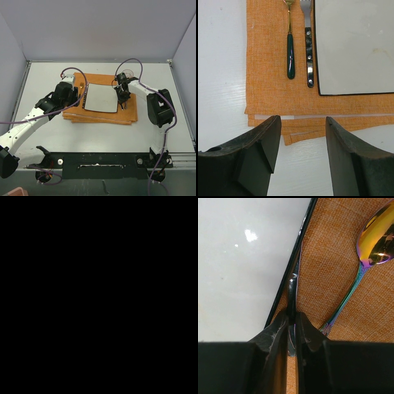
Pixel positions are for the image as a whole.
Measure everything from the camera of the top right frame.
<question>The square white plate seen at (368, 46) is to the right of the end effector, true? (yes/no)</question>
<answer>yes</answer>
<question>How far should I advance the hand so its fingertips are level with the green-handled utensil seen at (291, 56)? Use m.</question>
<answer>0.176</answer>
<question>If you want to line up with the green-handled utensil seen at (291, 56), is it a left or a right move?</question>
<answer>left</answer>
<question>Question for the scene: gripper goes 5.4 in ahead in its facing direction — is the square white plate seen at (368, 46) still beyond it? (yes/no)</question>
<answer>yes</answer>
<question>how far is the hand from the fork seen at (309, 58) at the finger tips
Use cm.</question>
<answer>19.2</answer>
